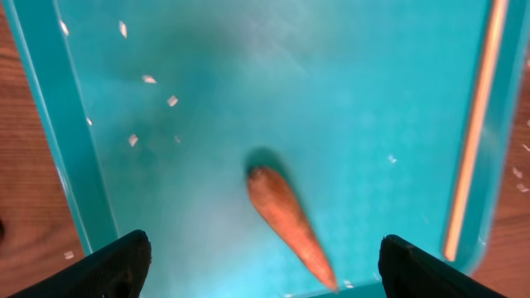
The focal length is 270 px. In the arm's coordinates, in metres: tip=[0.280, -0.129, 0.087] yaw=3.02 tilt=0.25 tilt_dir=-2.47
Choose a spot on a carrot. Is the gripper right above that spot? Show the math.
Carrot: pixel (273, 199)
Going straight down, the gripper lands at: (240, 162)
Gap right in the picture ≈ 0.020 m
Gap up in the picture ≈ -0.021 m
Picture right, in the arm's axes = (cos(yaw), sin(yaw)) = (cos(3.02), sin(3.02)) = (-0.993, 0.121)
Picture up, in the arm's axes = (-sin(yaw), cos(yaw)) = (-0.121, -0.993)
Move = gap right × picture right + gap up × picture up = 0.020 × (-0.993, 0.121) + (-0.021) × (-0.121, -0.993) = (-0.017, 0.023) m
New position = tip + move = (0.280, -0.129) + (-0.017, 0.023) = (0.263, -0.106) m
Distance to move = √((-0.017)² + 0.023²) = 0.029 m
Lined up (within 0.02 m)? 0.029 ≥ 0.02, so no
